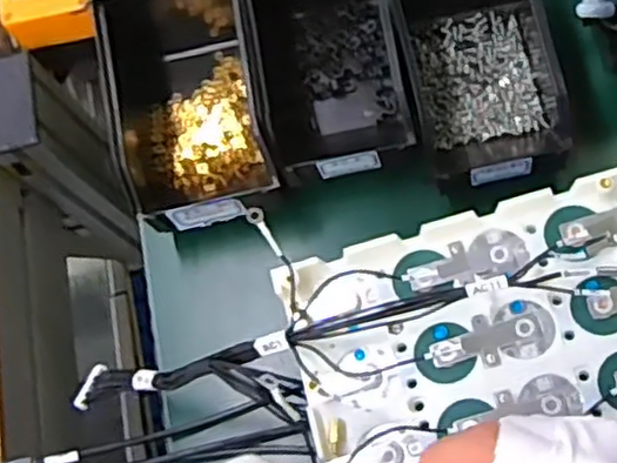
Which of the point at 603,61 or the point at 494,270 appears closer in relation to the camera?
the point at 494,270

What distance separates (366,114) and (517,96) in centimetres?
11.8

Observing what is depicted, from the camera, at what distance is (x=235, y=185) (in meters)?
0.61

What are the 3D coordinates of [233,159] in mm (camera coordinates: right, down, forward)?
(-52, -52, 612)

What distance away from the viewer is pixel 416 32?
2.046 ft

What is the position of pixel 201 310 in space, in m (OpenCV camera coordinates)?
(-0.077, 0.062, 0.605)

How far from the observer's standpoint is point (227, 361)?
412 millimetres

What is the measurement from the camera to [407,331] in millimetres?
390

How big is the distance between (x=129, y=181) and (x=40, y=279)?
13.8 cm

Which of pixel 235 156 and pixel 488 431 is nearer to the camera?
pixel 488 431

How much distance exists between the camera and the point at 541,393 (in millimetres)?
361

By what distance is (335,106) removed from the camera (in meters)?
0.62

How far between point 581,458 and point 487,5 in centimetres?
45.1

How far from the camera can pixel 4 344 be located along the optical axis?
1.903 feet

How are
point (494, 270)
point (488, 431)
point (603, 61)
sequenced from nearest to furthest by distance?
point (488, 431)
point (494, 270)
point (603, 61)

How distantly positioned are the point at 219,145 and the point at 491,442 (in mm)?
404

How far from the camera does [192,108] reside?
64.1cm

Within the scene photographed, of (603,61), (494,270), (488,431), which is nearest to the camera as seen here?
(488,431)

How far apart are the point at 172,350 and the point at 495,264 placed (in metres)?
0.29

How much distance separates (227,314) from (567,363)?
1.011 feet

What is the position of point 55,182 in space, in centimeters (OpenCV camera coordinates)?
(-19.9, -3.6, 69.3)

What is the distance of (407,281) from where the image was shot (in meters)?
0.40
